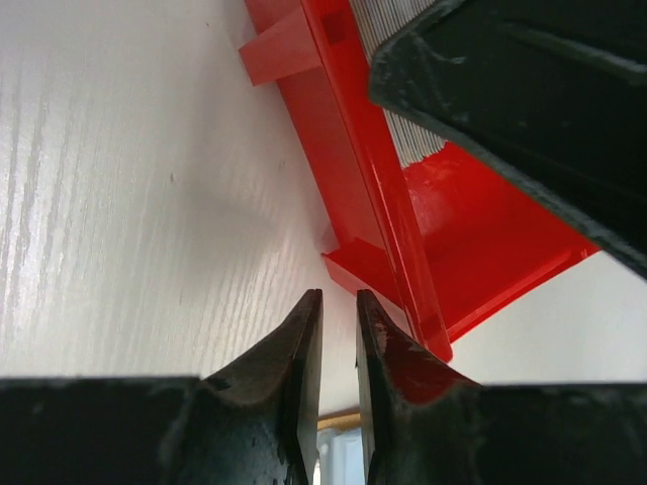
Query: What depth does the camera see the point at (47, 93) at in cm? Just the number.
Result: 15
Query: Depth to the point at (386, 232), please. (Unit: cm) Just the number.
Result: 12
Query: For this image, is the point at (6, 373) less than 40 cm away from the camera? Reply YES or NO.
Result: YES
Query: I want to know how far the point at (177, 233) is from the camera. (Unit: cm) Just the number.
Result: 17
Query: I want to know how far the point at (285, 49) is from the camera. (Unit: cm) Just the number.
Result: 13
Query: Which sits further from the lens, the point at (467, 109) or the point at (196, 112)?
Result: point at (196, 112)
